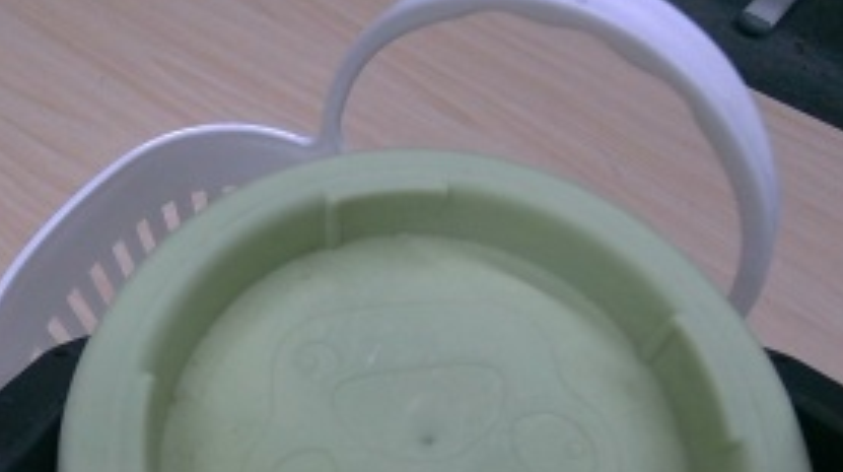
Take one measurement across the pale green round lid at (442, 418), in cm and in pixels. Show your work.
Real size ≈ 7.4 cm
Edge pixels: (65, 418), (792, 418)
Size in the image = 792 - 65 = 727 px
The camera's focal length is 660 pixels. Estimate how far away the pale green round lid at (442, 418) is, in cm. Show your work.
Depth = focal length × real size / size in the image = 660 × 7.4 / 727 = 6.7 cm
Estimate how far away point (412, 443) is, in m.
0.072
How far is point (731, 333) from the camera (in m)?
0.072
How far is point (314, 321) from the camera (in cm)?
7.9
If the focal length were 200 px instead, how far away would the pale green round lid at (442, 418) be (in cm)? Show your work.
Depth = focal length × real size / size in the image = 200 × 7.4 / 727 = 2.0 cm
